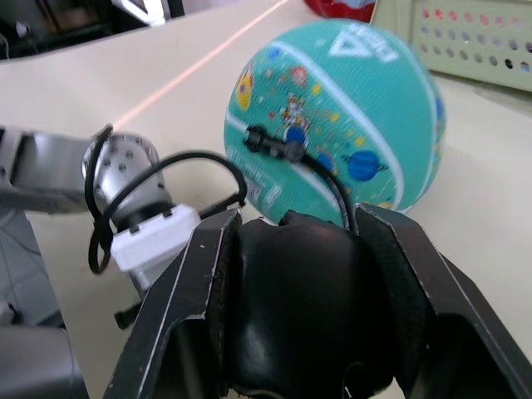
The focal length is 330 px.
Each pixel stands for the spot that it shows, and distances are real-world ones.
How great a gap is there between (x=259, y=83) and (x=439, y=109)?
127mm

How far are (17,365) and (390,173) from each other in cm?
42.5

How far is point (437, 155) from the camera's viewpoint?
23.2cm

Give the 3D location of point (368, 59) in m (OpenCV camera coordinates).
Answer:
(0.063, -0.085, 0.204)

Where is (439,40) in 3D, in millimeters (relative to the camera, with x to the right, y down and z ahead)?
(242, -219, 456)

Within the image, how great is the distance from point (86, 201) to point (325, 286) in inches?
8.88

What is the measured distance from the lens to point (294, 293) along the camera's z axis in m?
0.07

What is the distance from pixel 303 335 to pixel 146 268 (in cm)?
13.8

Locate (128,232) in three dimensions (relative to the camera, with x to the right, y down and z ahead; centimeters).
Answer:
(-8.1, 2.2, 18.4)

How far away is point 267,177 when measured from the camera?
0.24m

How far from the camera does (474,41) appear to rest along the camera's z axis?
0.43m

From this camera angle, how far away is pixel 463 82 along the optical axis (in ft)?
1.58

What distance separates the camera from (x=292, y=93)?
20.9 cm

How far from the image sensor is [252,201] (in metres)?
0.26

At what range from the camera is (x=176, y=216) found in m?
0.18

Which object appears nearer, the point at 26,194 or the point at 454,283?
the point at 454,283

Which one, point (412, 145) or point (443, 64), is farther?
point (443, 64)

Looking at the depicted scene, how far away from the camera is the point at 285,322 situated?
0.216ft

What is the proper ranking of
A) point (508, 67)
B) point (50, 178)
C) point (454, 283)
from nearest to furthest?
point (454, 283)
point (50, 178)
point (508, 67)

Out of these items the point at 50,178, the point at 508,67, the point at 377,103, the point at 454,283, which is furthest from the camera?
the point at 508,67

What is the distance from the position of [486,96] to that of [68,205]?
20.91 inches

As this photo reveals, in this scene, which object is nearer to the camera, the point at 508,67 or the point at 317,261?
the point at 317,261

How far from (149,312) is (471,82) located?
22.31 inches
